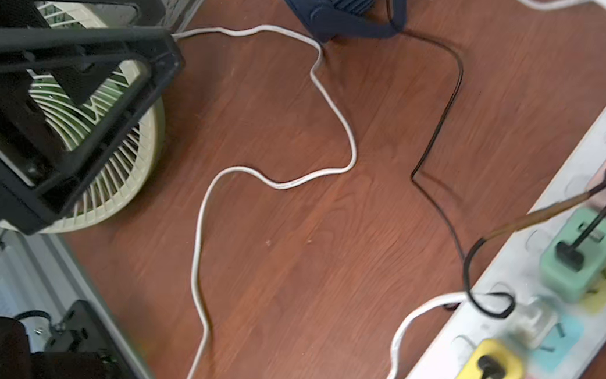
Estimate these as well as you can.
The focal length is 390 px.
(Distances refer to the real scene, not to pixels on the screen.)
Measured point to point, the point at column 154, row 224 and the point at column 150, row 230 are 0.8 centimetres apart.
Between the point at column 431, row 160 and the point at column 150, row 230, the one that comes first in depth is the point at column 431, row 160.
Between the point at column 548, row 339 and the point at column 154, row 224, the more distant from the lens is the point at column 154, row 224.
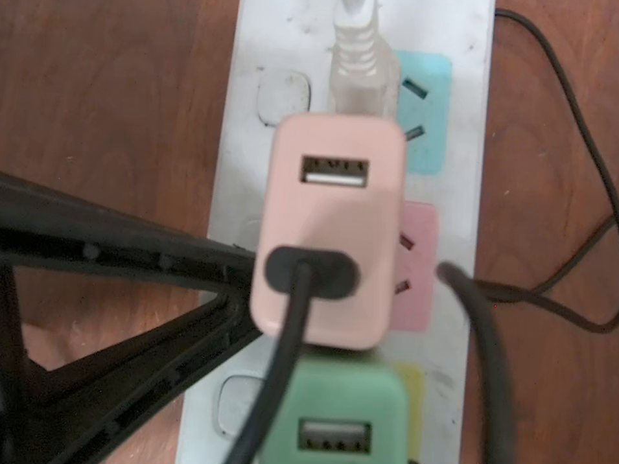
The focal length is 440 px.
Measured point to point, the point at column 413, row 273 and the point at column 537, row 459 are 8.0 centimetres apart.
Between the point at column 610, row 345 and the point at column 413, row 273, the more distant from the lens is the point at column 610, row 345.
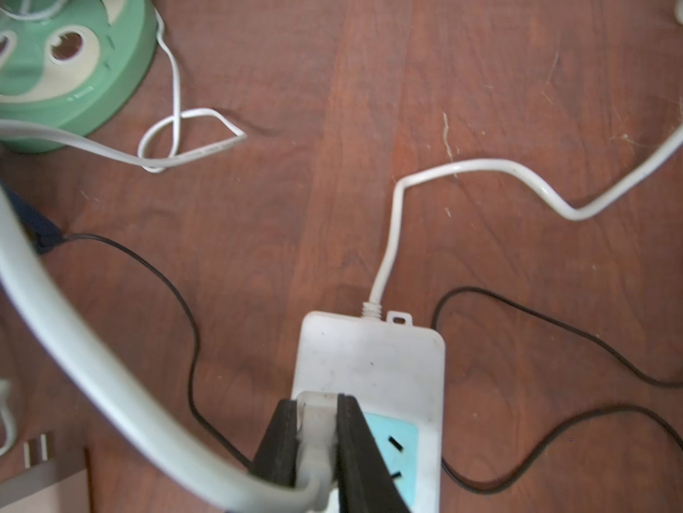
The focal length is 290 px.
Measured point to point, the point at column 392, row 75 and the point at column 206, row 355 are 24.7 centimetres apart.
Between the point at column 206, row 355 and the point at column 435, row 107, the more distant from the lens is the point at column 435, row 107.
